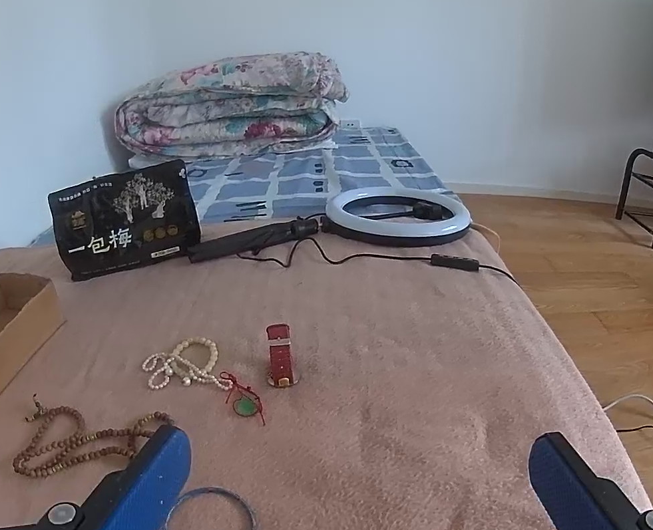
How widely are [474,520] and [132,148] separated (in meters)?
1.346

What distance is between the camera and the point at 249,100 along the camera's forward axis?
1.188 metres

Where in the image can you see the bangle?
[210,527]

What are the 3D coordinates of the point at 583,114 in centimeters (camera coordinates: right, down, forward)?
(120.3, -76.5, 159.2)

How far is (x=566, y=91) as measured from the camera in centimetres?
155.4

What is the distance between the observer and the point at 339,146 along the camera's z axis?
134.8cm

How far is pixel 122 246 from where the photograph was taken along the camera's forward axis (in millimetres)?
588

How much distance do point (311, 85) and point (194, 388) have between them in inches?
39.62

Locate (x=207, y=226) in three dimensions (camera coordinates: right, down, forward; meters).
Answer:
(-0.211, -0.071, 0.704)

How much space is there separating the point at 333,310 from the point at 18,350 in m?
0.399

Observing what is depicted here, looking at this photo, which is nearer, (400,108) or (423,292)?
(423,292)

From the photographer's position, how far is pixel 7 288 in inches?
19.56

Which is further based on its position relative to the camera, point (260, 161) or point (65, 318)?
point (260, 161)

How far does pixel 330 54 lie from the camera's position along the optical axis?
1539 millimetres

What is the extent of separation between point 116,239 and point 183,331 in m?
0.242

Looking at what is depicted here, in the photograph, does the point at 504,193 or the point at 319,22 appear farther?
the point at 504,193

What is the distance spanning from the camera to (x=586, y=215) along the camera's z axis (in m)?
1.629

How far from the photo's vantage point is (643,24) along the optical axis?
1.311m
